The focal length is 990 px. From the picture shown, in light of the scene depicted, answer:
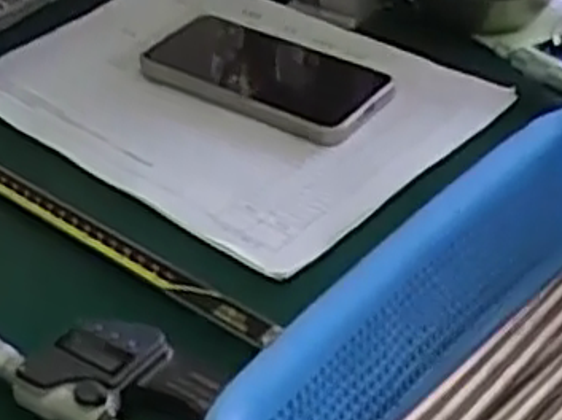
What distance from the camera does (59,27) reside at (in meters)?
0.677

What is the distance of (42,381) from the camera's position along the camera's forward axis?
15.96 inches

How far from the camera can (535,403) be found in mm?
406

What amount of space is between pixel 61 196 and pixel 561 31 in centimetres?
34.1

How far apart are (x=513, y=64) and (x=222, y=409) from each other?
361 mm

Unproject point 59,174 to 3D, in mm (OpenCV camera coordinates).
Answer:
(-124, -20, 546)

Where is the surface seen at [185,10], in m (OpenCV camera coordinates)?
(-0.066, -0.139, 0.678)

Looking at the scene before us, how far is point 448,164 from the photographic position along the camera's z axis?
55.3 cm

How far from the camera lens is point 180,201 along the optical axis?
1.714 ft

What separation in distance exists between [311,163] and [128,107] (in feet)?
0.387

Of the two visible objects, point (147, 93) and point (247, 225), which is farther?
point (147, 93)

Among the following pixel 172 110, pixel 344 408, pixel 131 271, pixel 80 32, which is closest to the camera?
pixel 344 408

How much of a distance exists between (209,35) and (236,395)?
0.361 meters

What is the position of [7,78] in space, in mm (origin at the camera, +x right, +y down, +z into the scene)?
(-176, -84, 616)

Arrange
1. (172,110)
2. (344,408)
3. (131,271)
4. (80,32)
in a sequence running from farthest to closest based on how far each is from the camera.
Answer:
(80,32)
(172,110)
(131,271)
(344,408)

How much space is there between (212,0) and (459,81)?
18.7cm

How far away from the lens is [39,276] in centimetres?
49.5

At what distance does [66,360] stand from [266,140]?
206 mm

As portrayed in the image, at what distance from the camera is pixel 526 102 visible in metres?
0.601

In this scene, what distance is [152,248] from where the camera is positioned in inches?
19.46

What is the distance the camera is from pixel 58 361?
41.1 cm

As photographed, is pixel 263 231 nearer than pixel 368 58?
Yes

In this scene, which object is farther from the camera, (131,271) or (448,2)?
(448,2)
